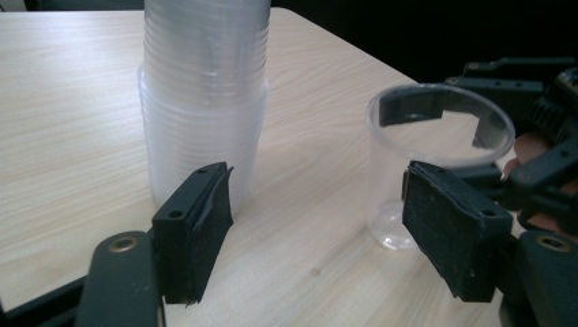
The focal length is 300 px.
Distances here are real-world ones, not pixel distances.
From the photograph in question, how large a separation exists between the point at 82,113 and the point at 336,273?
0.248 meters

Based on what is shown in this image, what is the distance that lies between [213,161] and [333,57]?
1.244ft

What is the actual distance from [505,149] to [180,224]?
144mm

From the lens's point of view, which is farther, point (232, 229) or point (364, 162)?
point (364, 162)

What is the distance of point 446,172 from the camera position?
9.0 centimetres

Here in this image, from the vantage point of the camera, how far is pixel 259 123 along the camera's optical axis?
178 mm

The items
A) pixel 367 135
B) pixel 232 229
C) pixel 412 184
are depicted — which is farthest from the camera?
pixel 367 135

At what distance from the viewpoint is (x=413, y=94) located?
0.582 ft

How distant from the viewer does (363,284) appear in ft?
0.659

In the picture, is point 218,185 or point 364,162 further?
point 364,162

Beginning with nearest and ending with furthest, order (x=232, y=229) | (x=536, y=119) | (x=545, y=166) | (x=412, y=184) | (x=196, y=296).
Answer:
(x=196, y=296), (x=412, y=184), (x=545, y=166), (x=536, y=119), (x=232, y=229)

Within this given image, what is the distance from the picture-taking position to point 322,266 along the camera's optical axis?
203 mm

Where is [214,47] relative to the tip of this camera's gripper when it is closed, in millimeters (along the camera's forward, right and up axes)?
(15, -42, 58)

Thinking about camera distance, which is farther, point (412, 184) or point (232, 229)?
point (232, 229)

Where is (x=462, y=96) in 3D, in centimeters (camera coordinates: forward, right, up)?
(16.8, 9.9, 3.9)

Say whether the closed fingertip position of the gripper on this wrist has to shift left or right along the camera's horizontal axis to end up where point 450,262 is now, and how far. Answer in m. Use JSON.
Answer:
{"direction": "right", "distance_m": 0.032}

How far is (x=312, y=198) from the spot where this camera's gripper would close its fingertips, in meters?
0.136

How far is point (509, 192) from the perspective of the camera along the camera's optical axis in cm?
12.8

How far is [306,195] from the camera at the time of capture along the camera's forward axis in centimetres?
24.8

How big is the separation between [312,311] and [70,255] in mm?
146

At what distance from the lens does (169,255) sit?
70mm

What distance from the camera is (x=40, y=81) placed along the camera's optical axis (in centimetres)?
27.2

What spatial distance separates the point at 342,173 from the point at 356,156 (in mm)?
36

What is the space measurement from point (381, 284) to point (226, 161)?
13.5 cm

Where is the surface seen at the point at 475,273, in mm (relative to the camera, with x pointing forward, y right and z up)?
(70, 44, -26)

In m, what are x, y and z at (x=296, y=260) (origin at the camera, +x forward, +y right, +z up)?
(0.202, 0.005, -0.066)

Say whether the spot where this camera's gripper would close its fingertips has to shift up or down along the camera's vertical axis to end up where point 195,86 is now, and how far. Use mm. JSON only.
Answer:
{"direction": "up", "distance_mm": 43}
